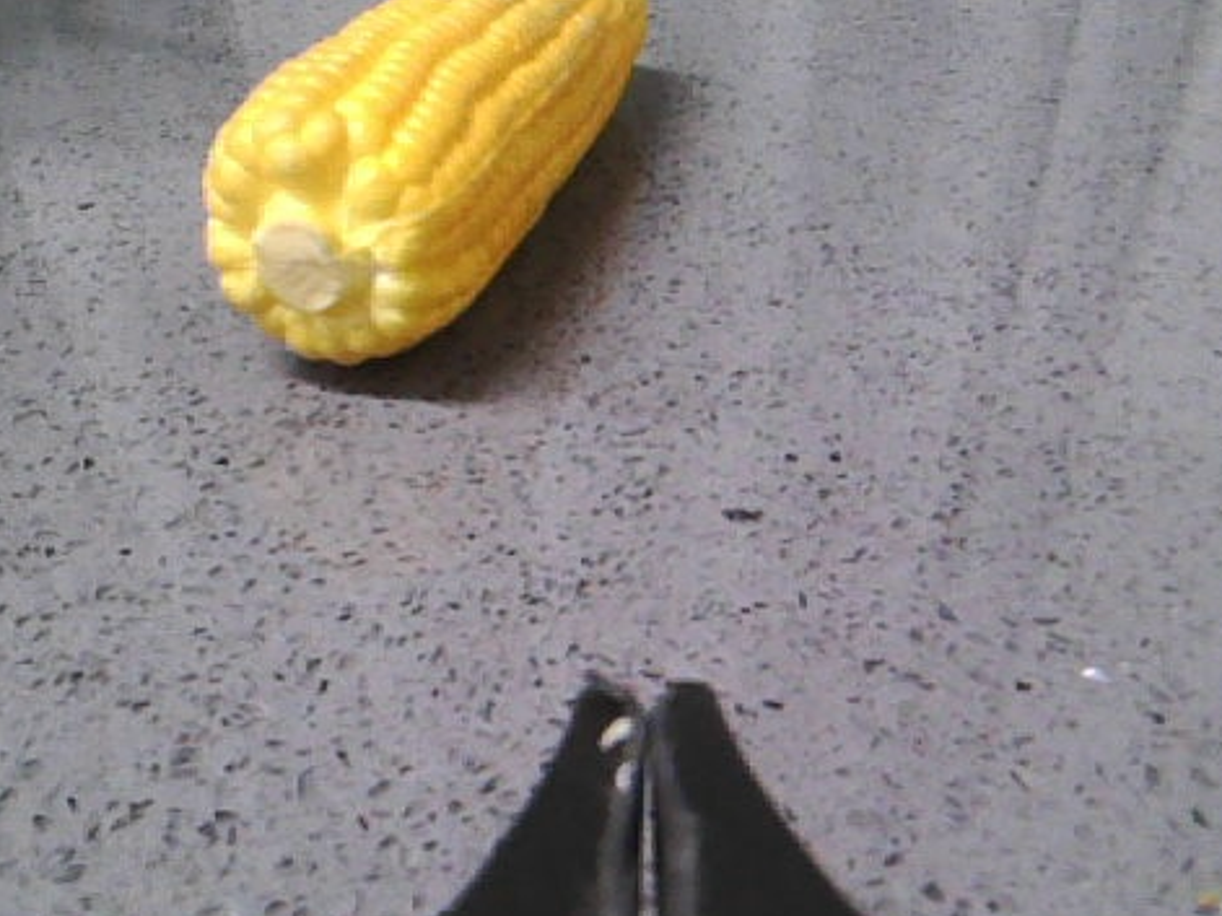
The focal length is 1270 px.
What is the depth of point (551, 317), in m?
0.247
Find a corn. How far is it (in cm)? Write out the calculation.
Location: (431, 133)
Edges: (323, 39), (542, 218)
Size in pixels = √((542 − 323)² + (218 − 39)²) = 283 px
True size ≈ 5.0 cm
Depth = focal length × true size / size in pixels = 1270 × 5.0 / 283 = 22.4 cm
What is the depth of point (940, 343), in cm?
24.6
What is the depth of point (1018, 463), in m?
0.216
